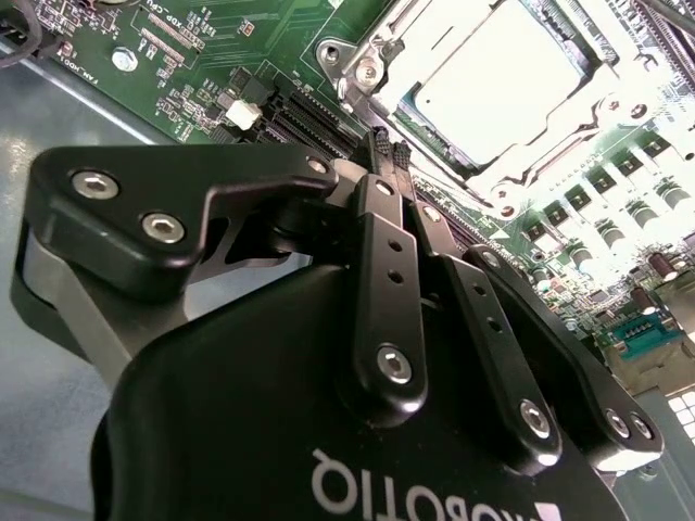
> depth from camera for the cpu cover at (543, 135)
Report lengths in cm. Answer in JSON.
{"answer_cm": 15.0}
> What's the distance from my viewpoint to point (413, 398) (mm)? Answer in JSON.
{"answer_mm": 67}
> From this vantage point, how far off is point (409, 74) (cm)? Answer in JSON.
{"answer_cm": 13.7}
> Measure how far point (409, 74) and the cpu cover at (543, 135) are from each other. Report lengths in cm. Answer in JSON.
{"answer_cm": 5.3}
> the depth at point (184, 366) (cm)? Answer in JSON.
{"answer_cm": 6.1}
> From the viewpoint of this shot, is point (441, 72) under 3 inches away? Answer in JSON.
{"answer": false}
